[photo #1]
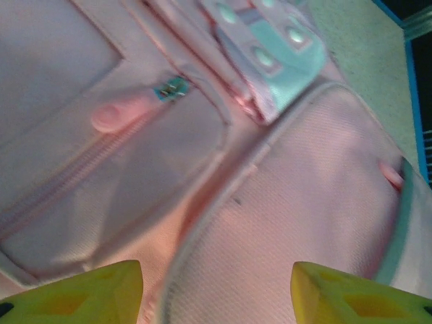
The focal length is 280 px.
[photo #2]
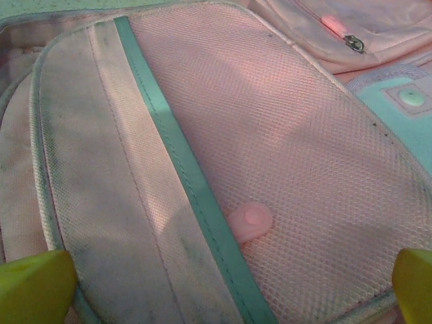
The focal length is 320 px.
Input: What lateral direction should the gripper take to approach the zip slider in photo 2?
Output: right
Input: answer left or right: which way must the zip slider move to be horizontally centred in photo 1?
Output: right
